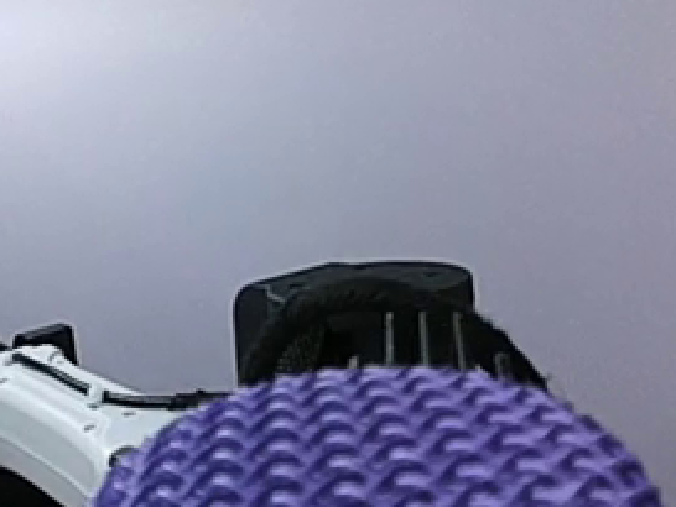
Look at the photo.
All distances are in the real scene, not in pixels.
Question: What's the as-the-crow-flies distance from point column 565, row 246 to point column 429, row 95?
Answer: Close to 17.0 cm.

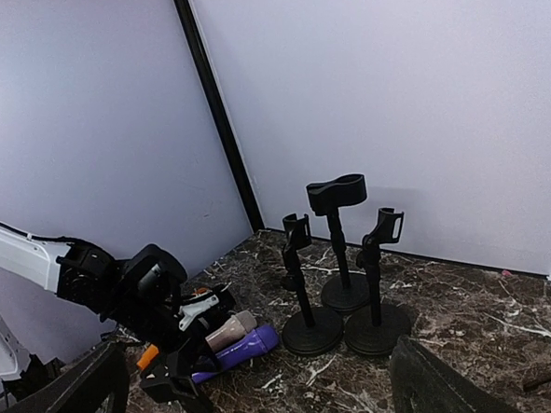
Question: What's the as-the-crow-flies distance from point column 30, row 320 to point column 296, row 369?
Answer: Close to 62.0 cm.

